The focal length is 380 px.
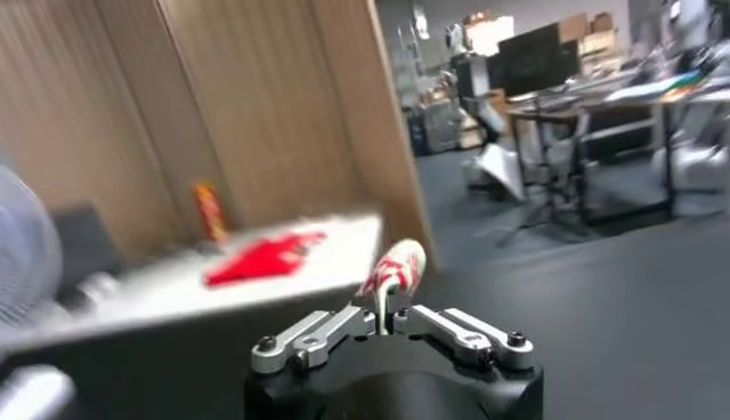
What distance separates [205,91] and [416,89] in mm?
6784

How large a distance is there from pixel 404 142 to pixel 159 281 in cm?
77.3

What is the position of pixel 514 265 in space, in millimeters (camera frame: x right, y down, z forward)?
(241, 87, 603)

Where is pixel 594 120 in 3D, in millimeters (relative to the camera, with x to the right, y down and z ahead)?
(2170, -859, 3522)

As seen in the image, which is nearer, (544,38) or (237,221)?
(237,221)

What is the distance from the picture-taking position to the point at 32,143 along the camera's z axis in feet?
4.674

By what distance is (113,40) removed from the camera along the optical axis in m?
1.514

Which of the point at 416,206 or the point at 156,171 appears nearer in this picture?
the point at 416,206

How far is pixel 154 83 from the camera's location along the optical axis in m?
1.483

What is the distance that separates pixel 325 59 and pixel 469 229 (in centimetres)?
192.2

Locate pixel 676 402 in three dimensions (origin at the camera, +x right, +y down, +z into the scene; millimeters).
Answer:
(267, 164, 320)

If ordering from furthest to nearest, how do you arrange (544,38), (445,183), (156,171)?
1. (445,183)
2. (544,38)
3. (156,171)

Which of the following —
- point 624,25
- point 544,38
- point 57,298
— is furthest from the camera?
point 624,25

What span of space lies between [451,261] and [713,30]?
6.696 ft

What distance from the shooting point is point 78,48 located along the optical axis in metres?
1.470

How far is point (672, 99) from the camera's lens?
1478 mm

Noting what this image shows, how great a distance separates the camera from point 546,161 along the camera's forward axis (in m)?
2.249

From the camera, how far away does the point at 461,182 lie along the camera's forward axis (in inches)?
167.35

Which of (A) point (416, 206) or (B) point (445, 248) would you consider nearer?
(A) point (416, 206)

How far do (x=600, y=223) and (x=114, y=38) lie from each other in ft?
9.035

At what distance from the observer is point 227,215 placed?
1462 mm

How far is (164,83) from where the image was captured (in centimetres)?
142.6

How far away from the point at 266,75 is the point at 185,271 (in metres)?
0.721
